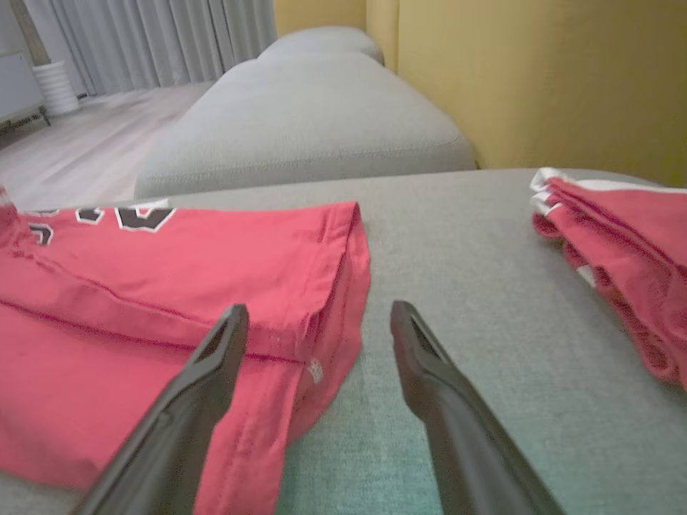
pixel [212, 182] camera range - 1.7 ft
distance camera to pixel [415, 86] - 3.5 ft
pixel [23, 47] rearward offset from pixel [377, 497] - 7.9 ft
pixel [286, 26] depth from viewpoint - 8.0 ft
